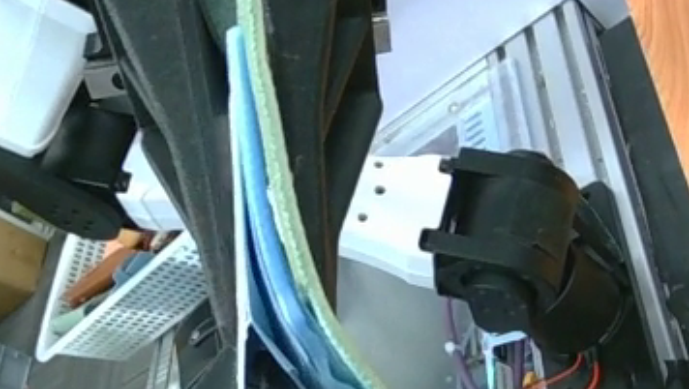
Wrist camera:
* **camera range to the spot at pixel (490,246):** 17.1 inches.
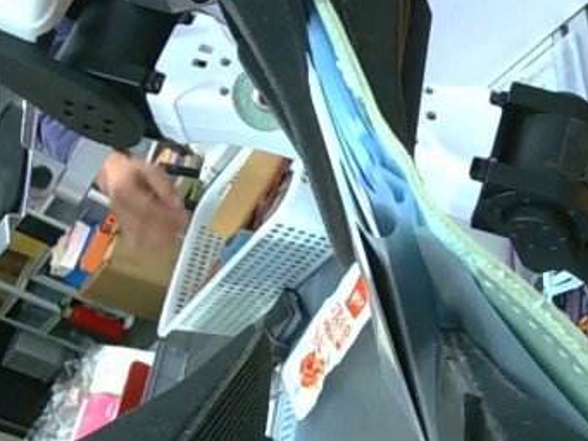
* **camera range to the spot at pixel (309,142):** 6.7 inches.
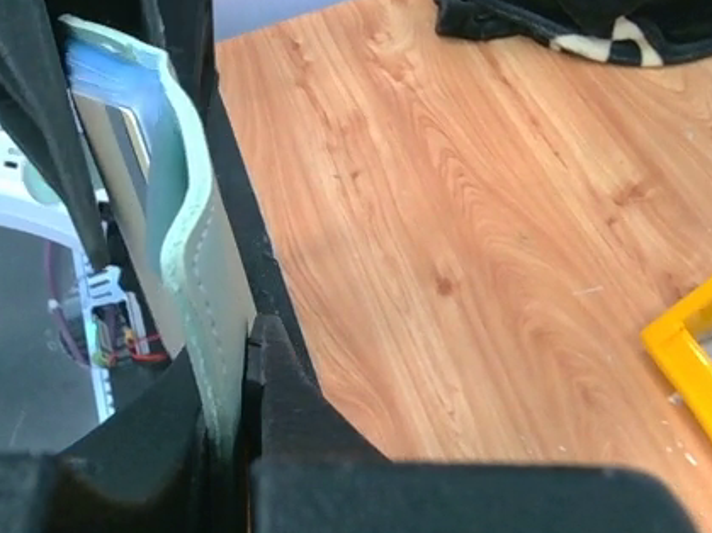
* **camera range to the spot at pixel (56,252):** 24.1 inches.
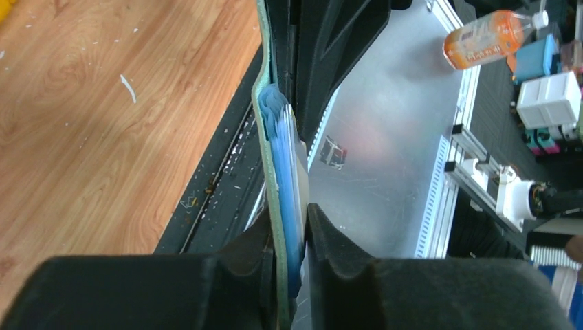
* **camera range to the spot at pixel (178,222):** 14.5 inches.
